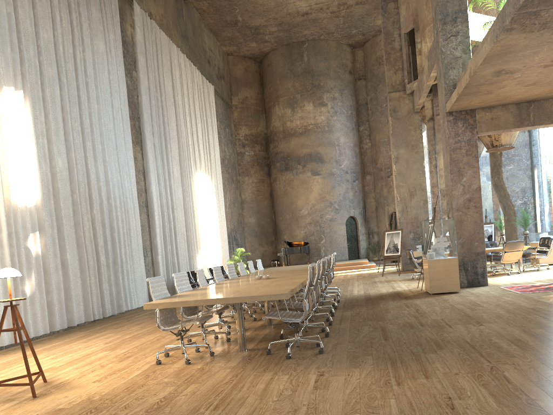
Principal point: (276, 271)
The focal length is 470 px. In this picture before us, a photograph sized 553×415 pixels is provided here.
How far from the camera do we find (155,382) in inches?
188

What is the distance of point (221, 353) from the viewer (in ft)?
19.3

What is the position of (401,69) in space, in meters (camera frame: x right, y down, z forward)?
(4.51, -7.28, 17.13)

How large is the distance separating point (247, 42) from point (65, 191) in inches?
679

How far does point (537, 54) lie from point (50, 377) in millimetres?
8260

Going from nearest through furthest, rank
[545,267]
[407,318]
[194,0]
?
[407,318], [545,267], [194,0]

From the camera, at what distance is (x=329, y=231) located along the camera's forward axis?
2429 cm

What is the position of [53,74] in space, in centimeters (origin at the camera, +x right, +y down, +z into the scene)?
(-445, -393, 949)

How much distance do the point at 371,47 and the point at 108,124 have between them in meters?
17.7

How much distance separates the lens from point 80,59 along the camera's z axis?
414 inches

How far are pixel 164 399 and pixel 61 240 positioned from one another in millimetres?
6296

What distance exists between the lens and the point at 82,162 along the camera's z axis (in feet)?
33.6

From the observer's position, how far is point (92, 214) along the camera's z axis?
10.5 metres

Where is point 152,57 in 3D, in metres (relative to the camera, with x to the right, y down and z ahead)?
(-3.81, -6.55, 14.52)

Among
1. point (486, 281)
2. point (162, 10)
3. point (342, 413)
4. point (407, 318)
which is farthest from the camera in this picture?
point (162, 10)

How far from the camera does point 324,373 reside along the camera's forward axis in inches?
178

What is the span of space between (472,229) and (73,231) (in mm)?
8474

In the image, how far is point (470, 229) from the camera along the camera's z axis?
10406 millimetres

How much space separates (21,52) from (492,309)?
923cm

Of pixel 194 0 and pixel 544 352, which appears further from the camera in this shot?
pixel 194 0

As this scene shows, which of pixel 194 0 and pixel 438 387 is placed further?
pixel 194 0

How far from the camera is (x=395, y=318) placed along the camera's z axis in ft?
23.9

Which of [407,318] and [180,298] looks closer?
[180,298]
